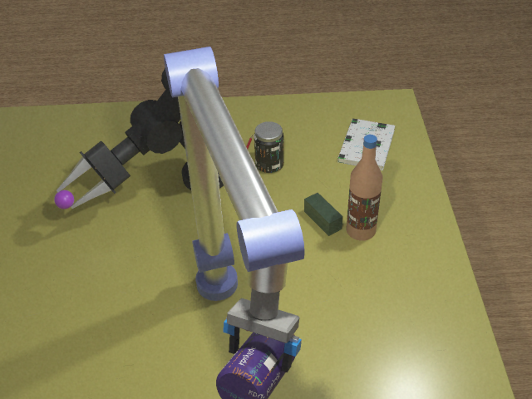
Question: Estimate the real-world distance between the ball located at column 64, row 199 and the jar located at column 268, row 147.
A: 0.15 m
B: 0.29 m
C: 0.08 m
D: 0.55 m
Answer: D

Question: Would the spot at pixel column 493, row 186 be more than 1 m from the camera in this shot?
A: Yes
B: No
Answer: A

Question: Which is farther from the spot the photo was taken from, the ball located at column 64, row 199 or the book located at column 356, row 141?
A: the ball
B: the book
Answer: B

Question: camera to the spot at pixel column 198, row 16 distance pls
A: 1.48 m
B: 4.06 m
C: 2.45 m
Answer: B

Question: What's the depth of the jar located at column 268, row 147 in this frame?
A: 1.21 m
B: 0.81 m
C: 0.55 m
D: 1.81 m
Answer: D

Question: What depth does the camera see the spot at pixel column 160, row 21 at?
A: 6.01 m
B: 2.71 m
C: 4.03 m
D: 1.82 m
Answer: C

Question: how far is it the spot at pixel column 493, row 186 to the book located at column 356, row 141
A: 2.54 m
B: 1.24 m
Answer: B

